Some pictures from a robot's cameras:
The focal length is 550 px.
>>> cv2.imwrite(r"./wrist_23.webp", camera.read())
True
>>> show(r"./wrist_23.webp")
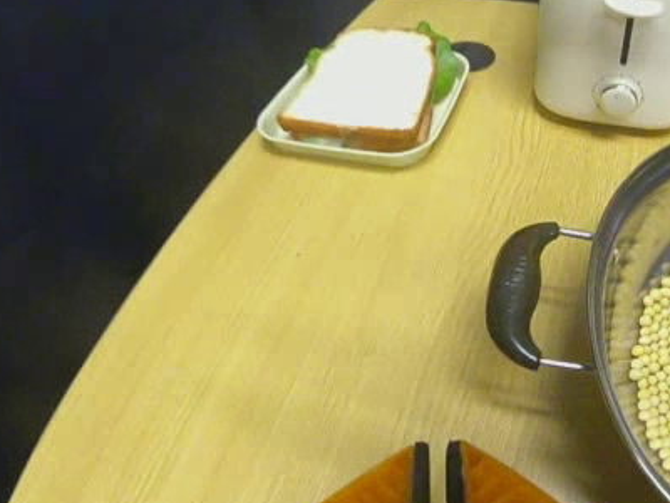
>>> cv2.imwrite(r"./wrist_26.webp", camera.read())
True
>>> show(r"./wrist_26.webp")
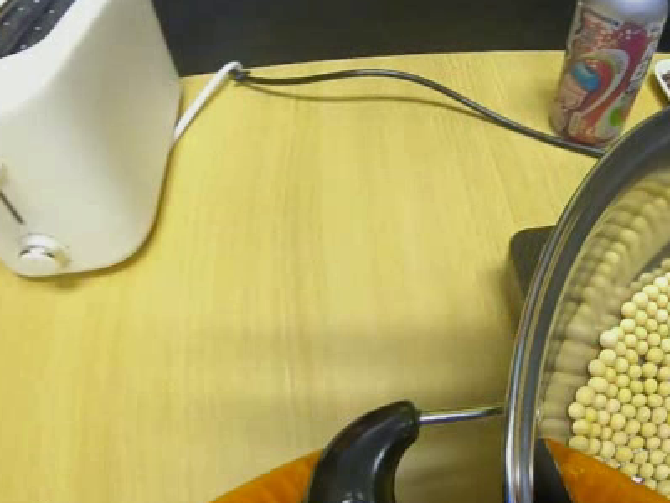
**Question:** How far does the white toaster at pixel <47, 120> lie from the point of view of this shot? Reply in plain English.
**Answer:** The camera's distance to the white toaster at pixel <47, 120> comes out to 23.1cm.

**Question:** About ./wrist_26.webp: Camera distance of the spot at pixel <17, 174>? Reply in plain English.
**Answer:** Looking through the camera, the spot at pixel <17, 174> is about 23.5cm away.

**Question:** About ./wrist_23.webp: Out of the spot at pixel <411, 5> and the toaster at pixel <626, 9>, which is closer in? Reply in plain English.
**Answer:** Of the spot at pixel <411, 5> and the toaster at pixel <626, 9>, the lower depth value goes to the toaster at pixel <626, 9>.

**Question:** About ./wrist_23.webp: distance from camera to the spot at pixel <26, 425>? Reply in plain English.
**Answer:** The spot at pixel <26, 425> has a depth from the camera of 58.8cm.

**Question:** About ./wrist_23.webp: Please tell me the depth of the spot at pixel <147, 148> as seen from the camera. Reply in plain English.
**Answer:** Looking through the camera, the spot at pixel <147, 148> is about 59.2cm away.

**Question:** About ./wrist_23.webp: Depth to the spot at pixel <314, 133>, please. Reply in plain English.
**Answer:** The image puts the spot at pixel <314, 133> at a depth of 34.2cm.

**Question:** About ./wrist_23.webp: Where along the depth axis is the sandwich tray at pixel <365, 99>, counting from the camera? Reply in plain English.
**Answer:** The sandwich tray at pixel <365, 99> appears at a camera distance of 33.9cm.

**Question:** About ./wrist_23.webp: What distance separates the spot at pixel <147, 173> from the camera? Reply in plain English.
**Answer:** The spot at pixel <147, 173> lies at roughly 60.4cm from the camera.

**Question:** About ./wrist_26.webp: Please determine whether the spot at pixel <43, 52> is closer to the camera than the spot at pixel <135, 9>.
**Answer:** yes

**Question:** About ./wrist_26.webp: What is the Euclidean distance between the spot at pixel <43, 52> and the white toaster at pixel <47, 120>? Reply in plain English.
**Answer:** The straight-line distance between the spot at pixel <43, 52> and the white toaster at pixel <47, 120> is 4.4cm.

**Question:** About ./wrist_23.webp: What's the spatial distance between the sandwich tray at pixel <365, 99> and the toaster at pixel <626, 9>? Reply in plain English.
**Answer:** Measured in 3D, the distance from the sandwich tray at pixel <365, 99> to the toaster at pixel <626, 9> is 17.7cm.

